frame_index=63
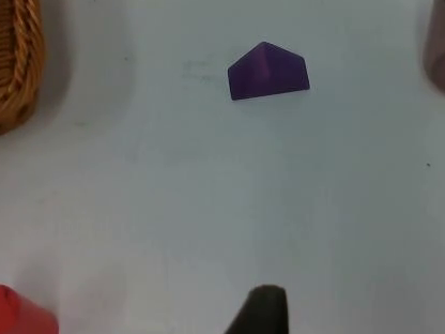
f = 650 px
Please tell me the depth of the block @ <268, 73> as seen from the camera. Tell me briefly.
It's about 18.1 inches away.
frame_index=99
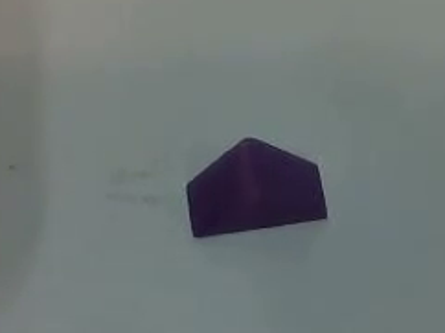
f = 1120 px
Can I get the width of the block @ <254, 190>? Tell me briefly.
That'd be about 1.5 inches.
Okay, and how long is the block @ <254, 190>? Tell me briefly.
Maybe 2.3 inches.
